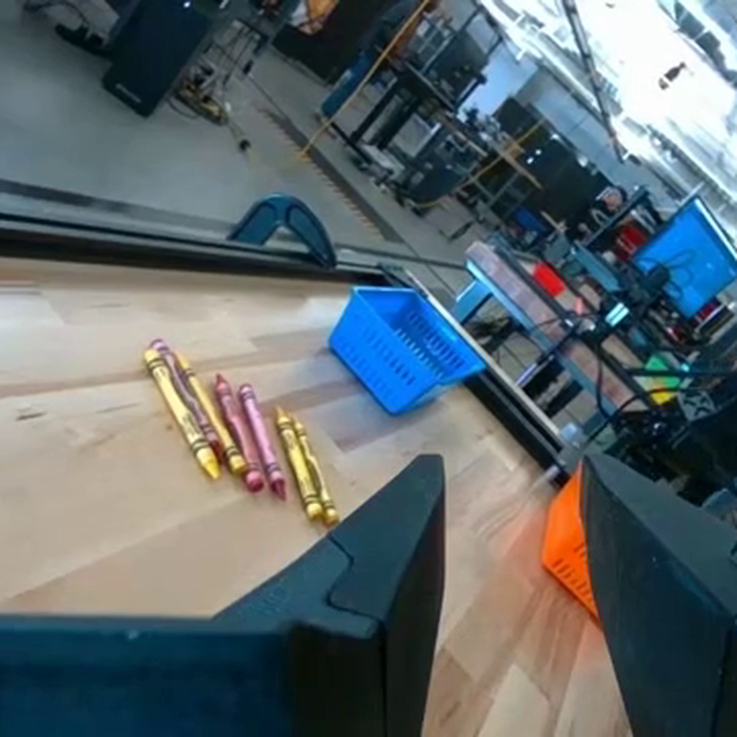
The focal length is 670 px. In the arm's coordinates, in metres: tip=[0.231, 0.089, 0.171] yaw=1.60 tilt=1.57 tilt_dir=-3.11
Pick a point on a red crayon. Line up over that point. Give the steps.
Red crayon: pixel (244, 389)
Where the gripper would land: below the picture
Gap right in the picture ≈ -0.046 m
Gap up in the picture ≈ 0.295 m
Picture right, in the arm's axes = (cos(yaw), sin(yaw)) = (cos(1.60), sin(1.60)) = (-0.029, 1.000)
Picture up, in the arm's axes = (-sin(yaw), cos(yaw)) = (-1.000, -0.029)
Move = gap right * picture right + gap up * picture up = -0.046 * (-0.029, 1.000) + 0.295 * (-1.000, -0.029) = (-0.294, -0.055) m
Goal = tip + move = (0.231, 0.089) + (-0.294, -0.055) = (-0.063, 0.034) m
Distance to move = sqrt((-0.294)^2 + (-0.055)^2) = 0.299 m
Lined up to begin with (within 0.02 m)? 0.299 >= 0.02, so no
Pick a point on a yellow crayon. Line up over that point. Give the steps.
Yellow crayon: pixel (154, 359)
Where the gripper would land: below the picture
Gap right in the picture ≈ -0.096 m
Gap up in the picture ≈ 0.263 m
Picture right, in the arm's axes = (cos(yaw), sin(yaw)) = (cos(1.60), sin(1.60)) = (-0.029, 1.000)
Picture up, in the arm's axes = (-sin(yaw), cos(yaw)) = (-1.000, -0.029)
Move = gap right * picture right + gap up * picture up = -0.096 * (-0.029, 1.000) + 0.263 * (-1.000, -0.029) = (-0.260, -0.104) m
Goal = tip + move = (0.231, 0.089) + (-0.260, -0.104) = (-0.029, -0.015) m
Distance to move = sqrt((-0.260)^2 + (-0.104)^2) = 0.280 m
Lined up to begin with (within 0.02 m)? 0.280 >= 0.02, so no
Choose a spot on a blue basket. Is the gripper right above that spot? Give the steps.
Blue basket: pixel (396, 340)
Where the gripper would land: below the picture
Gap right in the picture ≈ 0.021 m
Gap up in the picture ≈ 0.428 m
Picture right, in the arm's axes = (cos(yaw), sin(yaw)) = (cos(1.60), sin(1.60)) = (-0.029, 1.000)
Picture up, in the arm's axes = (-sin(yaw), cos(yaw)) = (-1.000, -0.029)
Move = gap right * picture right + gap up * picture up = 0.021 * (-0.029, 1.000) + 0.428 * (-1.000, -0.029) = (-0.429, 0.009) m
Goal = tip + move = (0.231, 0.089) + (-0.429, 0.009) = (-0.198, 0.098) m
Distance to move = sqrt((-0.429)^2 + 0.009^2) = 0.429 m
Lined up (within 0.02 m)? 0.429 >= 0.02, so no
